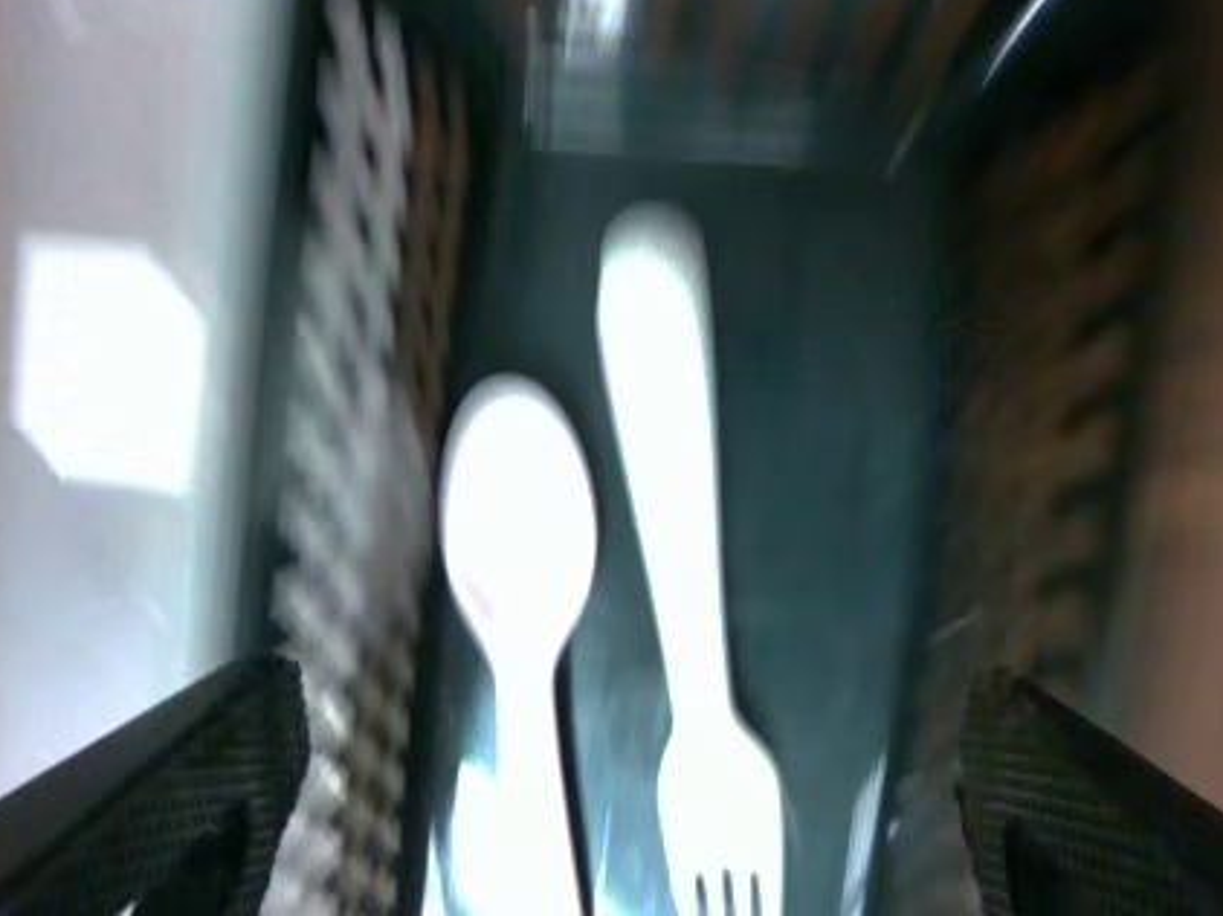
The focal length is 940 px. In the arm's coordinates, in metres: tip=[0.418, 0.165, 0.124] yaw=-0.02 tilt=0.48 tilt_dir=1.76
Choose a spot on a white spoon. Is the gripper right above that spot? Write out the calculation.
White spoon: at (514, 476)
Where the gripper would land: (684, 561)
Offset right in the image ~ -0.042 m
Offset up in the image ~ 0.019 m
Image right, in the arm's axes = (cos(yaw), sin(yaw)) = (cos(-0.02), sin(-0.02)) = (1.000, -0.020)
Image up, in the arm's axes = (-sin(yaw), cos(yaw)) = (0.020, 1.000)
Move = offset right * image right + offset up * image up = -0.042 * (1.000, -0.020) + 0.019 * (0.020, 1.000) = (-0.042, 0.020) m
New position = tip + move = (0.418, 0.165) + (-0.042, 0.020) = (0.376, 0.185) m
Length of the move = sqrt((-0.042)**2 + 0.020**2) = 0.047 m
Lined up (within 0.02 m)? 0.047 >= 0.02, so no
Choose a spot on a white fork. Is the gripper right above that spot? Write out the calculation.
White fork: at (723, 795)
Where the gripper would land: (684, 561)
Offset right in the image ~ 0.009 m
Offset up in the image ~ -0.055 m
Image right, in the arm's axes = (cos(yaw), sin(yaw)) = (cos(-0.02), sin(-0.02)) = (1.000, -0.020)
Image up, in the arm's axes = (-sin(yaw), cos(yaw)) = (0.020, 1.000)
Move = offset right * image right + offset up * image up = 0.009 * (1.000, -0.020) + (-0.055) * (0.020, 1.000) = (0.008, -0.055) m
New position = tip + move = (0.418, 0.165) + (0.008, -0.055) = (0.426, 0.110) m
Length of the move = sqrt(0.008**2 + (-0.055)**2) = 0.056 m
Lined up (within 0.02 m)? 0.056 >= 0.02, so no
